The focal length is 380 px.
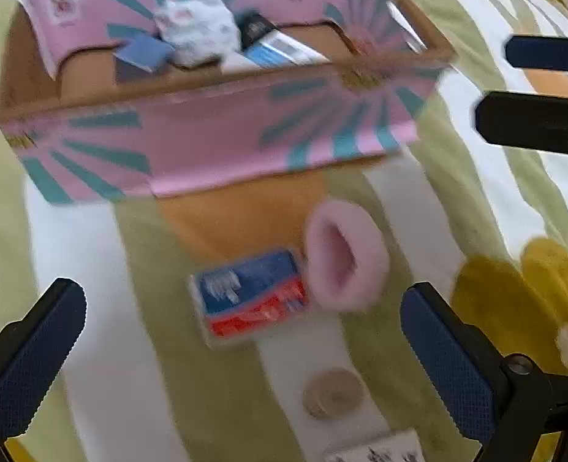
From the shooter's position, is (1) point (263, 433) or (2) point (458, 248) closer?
(1) point (263, 433)

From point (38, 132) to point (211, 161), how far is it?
0.389 ft

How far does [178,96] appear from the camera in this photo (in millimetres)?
184

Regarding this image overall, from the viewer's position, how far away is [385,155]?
331 mm

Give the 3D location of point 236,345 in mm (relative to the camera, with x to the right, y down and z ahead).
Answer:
(-31, 79, 252)

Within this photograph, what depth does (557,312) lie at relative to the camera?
0.288 meters

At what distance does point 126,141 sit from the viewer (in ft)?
0.666

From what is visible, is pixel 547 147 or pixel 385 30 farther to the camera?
pixel 385 30

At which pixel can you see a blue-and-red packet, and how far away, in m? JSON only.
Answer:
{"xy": [250, 295], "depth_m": 0.240}

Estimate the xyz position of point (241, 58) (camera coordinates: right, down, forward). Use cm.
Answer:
(-3.4, -14.3, 29.1)

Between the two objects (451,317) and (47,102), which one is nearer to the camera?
(451,317)

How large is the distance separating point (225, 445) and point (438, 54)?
30.4 centimetres

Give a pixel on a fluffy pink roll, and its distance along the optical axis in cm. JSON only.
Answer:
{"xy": [341, 262], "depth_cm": 25.3}

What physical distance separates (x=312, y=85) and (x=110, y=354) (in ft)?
0.702

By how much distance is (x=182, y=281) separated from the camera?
0.815 ft

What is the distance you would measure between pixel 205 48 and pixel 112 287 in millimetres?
211

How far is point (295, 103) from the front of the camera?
22.6 centimetres

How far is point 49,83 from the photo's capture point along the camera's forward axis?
243 mm

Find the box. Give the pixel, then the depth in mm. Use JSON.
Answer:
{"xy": [219, 135], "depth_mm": 229}

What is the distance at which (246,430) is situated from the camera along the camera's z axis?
228 millimetres
